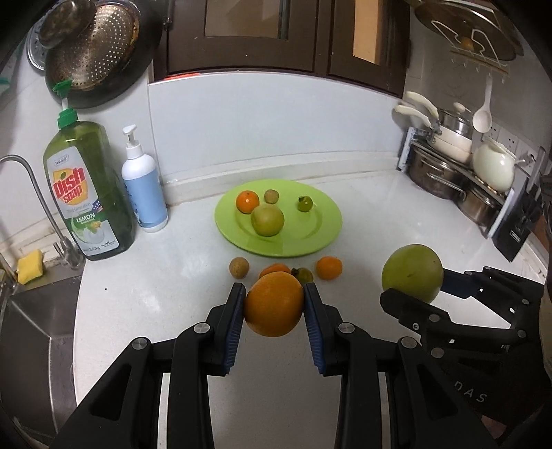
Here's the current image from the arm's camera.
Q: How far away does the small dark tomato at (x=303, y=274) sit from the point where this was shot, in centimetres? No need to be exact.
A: 26cm
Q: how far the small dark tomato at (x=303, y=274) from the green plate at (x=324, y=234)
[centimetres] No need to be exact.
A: 10cm
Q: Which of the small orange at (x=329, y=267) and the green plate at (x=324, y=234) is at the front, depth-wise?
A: The small orange
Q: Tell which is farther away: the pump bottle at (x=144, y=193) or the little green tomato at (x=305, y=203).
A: The little green tomato
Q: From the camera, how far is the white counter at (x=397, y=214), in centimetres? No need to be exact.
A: 43cm
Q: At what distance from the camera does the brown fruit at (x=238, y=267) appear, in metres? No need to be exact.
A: 0.27m
